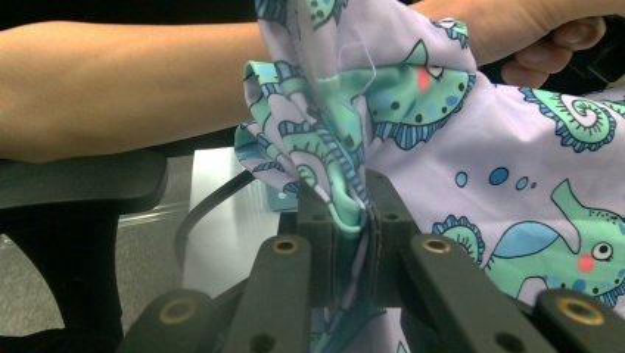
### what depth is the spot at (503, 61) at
That's 19.1 cm.

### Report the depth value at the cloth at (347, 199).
About 8.7 cm.

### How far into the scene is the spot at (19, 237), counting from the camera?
Its depth is about 31.2 cm.

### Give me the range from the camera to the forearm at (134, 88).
Its depth is about 19.6 cm.

